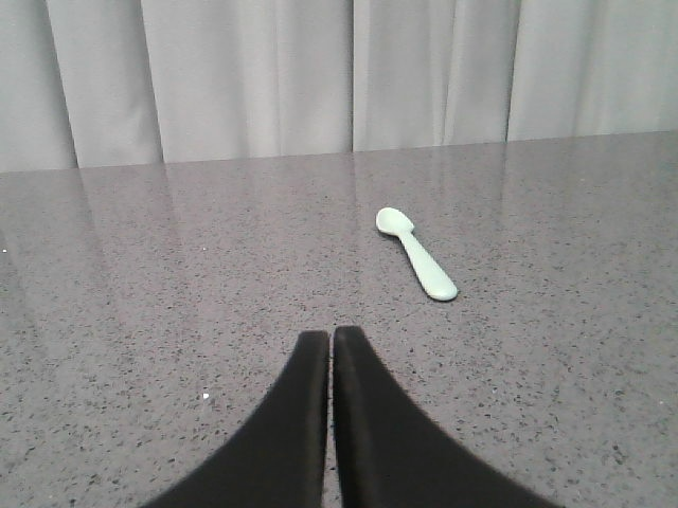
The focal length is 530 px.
The distance from the fingertips to the small pale mint-white plastic spoon at 394,222 is 371 millimetres.
